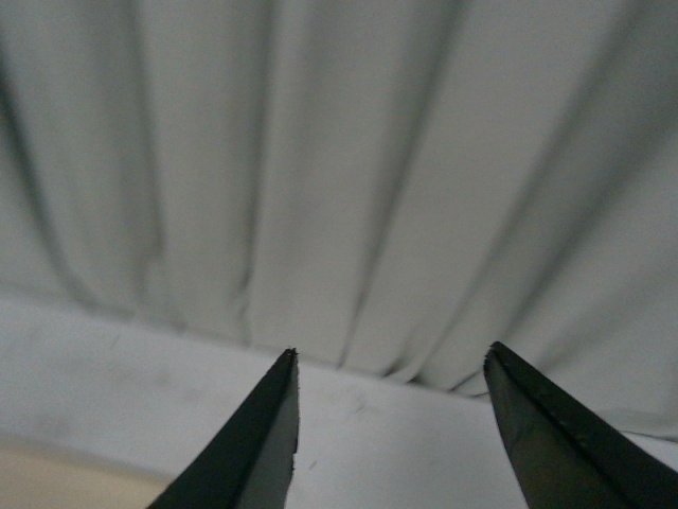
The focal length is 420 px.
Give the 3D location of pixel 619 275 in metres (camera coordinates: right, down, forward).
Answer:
(0.180, 0.010, 0.269)

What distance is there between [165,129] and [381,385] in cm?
31.2

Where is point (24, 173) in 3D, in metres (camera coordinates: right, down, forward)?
(-0.284, -0.078, 0.378)

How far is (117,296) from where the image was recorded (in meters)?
0.46

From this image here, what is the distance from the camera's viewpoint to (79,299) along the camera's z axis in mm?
457

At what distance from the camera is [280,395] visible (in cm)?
8.1

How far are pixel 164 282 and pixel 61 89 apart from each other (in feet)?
0.63

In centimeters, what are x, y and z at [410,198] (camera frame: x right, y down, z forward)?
(4.6, -4.0, 27.4)

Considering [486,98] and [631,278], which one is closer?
[486,98]

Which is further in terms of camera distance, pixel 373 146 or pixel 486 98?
pixel 373 146

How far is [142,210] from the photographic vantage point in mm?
370

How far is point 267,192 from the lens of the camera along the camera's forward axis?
12.75 inches

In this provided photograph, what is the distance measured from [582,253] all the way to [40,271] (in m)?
0.52

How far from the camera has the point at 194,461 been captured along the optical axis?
6.7cm

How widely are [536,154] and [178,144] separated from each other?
0.25 meters

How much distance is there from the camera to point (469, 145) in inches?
9.47

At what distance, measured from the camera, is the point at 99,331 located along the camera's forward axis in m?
0.43

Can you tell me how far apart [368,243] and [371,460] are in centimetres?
20.3

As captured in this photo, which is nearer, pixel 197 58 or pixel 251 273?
pixel 197 58

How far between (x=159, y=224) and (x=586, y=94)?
0.33 metres

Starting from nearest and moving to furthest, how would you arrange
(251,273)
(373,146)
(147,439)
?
1. (373,146)
2. (147,439)
3. (251,273)

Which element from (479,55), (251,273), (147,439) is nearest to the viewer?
(479,55)

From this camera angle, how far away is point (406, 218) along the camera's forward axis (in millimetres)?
286
